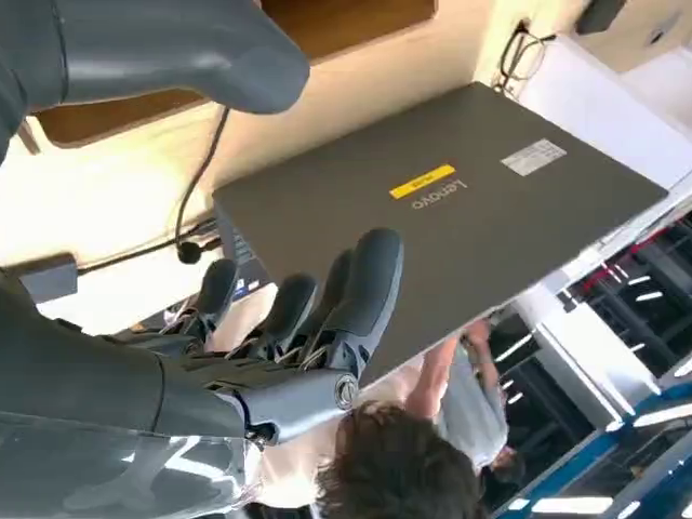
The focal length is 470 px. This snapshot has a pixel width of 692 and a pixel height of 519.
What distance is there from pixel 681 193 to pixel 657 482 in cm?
400.3

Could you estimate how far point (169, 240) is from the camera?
0.480m

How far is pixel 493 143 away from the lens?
0.506m

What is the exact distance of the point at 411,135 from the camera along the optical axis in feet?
1.705

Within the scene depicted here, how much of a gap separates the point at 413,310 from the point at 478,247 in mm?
90

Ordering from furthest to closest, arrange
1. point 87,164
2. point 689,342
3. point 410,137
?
point 689,342, point 410,137, point 87,164

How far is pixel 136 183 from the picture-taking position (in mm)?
405

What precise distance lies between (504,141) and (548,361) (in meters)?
5.467

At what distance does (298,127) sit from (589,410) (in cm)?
578.6

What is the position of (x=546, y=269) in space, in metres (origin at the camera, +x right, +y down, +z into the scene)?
(0.163, 0.008, 0.395)

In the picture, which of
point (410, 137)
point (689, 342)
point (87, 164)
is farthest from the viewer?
point (689, 342)

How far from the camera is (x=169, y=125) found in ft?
1.226

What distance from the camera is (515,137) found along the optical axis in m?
0.513

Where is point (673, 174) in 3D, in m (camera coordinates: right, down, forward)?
(0.381, -0.099, 0.574)

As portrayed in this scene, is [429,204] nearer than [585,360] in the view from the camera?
Yes

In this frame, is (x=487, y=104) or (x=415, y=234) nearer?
(x=415, y=234)

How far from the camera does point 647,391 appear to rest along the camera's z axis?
5161 millimetres

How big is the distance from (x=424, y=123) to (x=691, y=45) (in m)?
0.774

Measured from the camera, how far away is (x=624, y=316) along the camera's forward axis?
5360mm

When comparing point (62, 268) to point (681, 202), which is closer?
point (62, 268)

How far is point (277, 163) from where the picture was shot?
0.491 m

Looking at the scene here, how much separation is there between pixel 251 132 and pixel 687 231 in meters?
6.111

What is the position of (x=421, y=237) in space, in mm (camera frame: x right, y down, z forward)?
(65, -20, 419)
